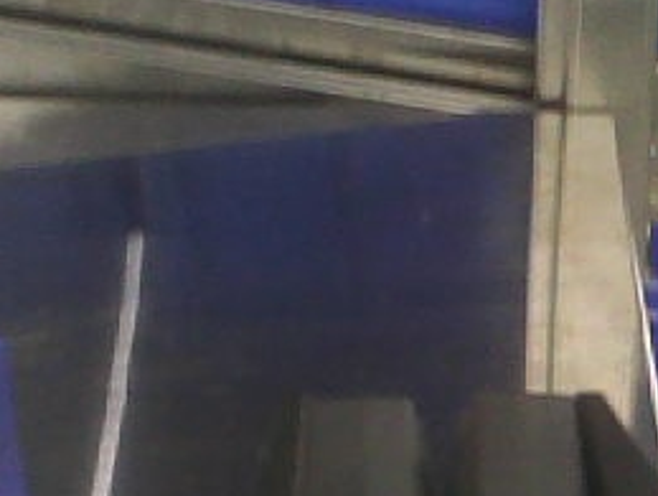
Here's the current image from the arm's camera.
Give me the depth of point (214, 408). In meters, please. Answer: approx. 0.42m
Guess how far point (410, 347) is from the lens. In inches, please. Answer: approx. 18in
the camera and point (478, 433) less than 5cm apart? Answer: no
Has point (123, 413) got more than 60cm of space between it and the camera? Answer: no
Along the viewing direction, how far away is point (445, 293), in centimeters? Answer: approx. 49cm
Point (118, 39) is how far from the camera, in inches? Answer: approx. 29in
